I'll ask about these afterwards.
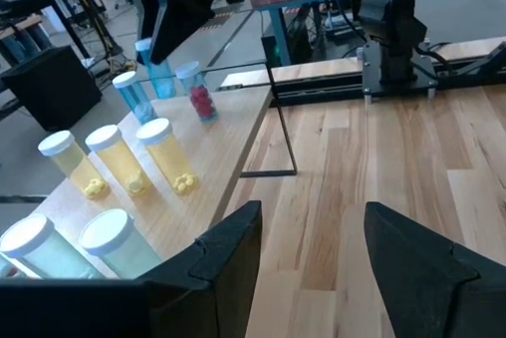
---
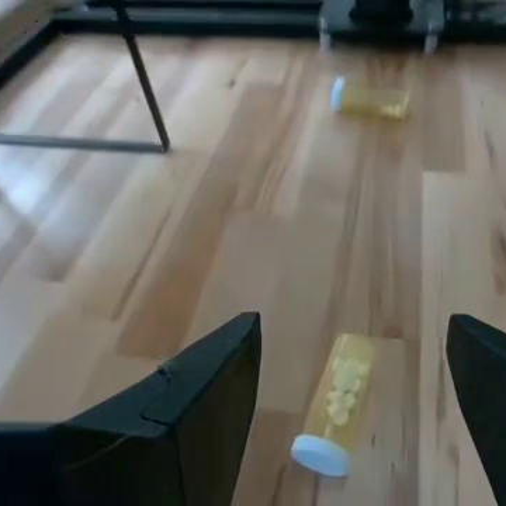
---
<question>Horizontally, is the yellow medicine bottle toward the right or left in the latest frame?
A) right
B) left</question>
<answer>A</answer>
